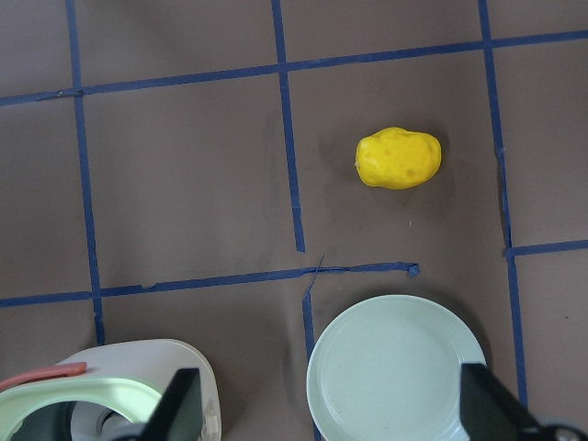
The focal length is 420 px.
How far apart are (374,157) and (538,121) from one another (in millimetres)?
209

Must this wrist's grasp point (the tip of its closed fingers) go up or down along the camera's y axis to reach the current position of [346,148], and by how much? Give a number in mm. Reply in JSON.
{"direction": "up", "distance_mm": 141}

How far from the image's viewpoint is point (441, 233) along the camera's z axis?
492mm

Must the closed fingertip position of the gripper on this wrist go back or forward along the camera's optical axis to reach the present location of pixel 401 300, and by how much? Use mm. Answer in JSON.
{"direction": "forward", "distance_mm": 316}

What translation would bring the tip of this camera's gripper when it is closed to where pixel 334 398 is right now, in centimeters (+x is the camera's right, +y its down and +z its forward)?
(3.0, 14.7, 32.7)

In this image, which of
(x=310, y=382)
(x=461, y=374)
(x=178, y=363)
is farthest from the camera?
(x=310, y=382)

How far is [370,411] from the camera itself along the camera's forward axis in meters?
0.488

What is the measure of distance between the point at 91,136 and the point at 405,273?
40.2 centimetres

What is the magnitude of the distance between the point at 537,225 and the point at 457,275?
0.107 meters

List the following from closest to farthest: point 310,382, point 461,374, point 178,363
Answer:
point 461,374 < point 178,363 < point 310,382

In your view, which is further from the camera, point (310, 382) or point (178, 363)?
point (310, 382)

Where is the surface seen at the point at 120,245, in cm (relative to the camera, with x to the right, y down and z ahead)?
(-21.1, 3.3, 50.1)

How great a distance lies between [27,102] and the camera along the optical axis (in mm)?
502

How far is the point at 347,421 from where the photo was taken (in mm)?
487

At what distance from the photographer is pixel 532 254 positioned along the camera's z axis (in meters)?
0.489

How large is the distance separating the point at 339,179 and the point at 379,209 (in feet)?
0.190

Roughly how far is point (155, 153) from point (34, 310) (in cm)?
23.7

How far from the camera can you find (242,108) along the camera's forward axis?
496mm

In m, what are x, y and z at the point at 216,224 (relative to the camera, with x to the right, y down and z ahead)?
(-0.098, 0.008, 0.498)

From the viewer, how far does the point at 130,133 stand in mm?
499

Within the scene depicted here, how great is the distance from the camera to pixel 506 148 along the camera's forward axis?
0.489m

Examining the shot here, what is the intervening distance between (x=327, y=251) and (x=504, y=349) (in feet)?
0.769

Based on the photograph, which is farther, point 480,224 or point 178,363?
point 480,224

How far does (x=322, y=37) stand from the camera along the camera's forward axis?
493 mm

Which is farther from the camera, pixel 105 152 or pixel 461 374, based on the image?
pixel 105 152

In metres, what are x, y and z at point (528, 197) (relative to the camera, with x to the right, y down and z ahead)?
(0.264, -0.023, 0.489)

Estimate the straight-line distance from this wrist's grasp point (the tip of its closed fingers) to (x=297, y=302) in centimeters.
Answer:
34.0
